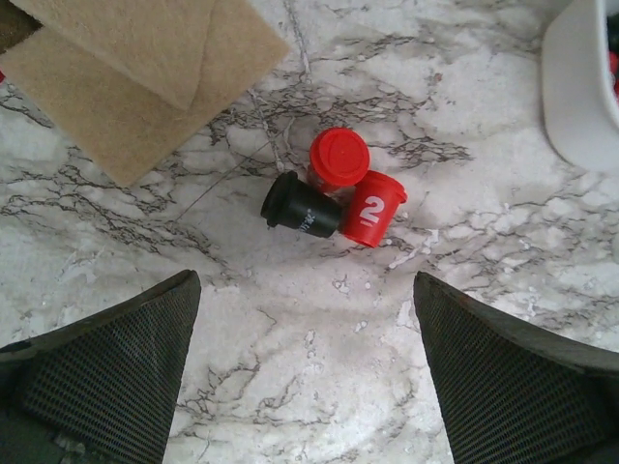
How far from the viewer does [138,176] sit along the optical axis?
224 mm

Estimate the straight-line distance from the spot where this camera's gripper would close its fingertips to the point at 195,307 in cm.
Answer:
3.9

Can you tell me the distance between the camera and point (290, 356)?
0.762 ft

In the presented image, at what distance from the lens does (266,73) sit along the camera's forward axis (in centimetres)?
25.8

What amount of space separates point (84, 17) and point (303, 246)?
0.538ft

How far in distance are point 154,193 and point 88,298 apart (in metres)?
0.071

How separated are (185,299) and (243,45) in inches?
7.48

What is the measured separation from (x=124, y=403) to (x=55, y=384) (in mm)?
28

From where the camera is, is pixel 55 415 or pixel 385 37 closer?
pixel 55 415

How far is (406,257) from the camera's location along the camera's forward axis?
26.1cm

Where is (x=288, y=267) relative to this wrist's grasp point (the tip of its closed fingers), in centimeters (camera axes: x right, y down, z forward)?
(-0.7, 0.4, 9.2)

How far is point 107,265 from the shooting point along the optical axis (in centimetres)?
21.9

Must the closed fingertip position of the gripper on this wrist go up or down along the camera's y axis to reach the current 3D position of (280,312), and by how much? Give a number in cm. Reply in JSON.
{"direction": "down", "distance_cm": 3.1}

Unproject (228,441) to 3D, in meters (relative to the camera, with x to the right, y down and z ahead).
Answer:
(-0.046, 0.119, 0.216)

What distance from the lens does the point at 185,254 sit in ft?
0.753

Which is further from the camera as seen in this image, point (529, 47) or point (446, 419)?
point (529, 47)

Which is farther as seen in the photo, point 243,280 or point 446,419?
point 243,280

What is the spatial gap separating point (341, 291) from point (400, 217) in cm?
6.8

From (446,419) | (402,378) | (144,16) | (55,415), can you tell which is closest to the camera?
(55,415)

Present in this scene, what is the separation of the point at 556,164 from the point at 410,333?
0.621 feet

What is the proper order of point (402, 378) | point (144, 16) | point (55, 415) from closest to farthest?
point (55, 415)
point (144, 16)
point (402, 378)

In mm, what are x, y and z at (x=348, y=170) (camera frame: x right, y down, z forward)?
(23, -36, 219)

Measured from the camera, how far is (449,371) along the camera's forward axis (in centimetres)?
11.1

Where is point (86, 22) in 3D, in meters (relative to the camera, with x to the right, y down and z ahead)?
(-0.102, -0.097, 0.172)

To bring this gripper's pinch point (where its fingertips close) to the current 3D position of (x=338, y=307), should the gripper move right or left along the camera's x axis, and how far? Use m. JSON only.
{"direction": "right", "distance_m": 0.025}

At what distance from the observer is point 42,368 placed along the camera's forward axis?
6.4 centimetres

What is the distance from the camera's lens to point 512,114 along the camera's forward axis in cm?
30.5
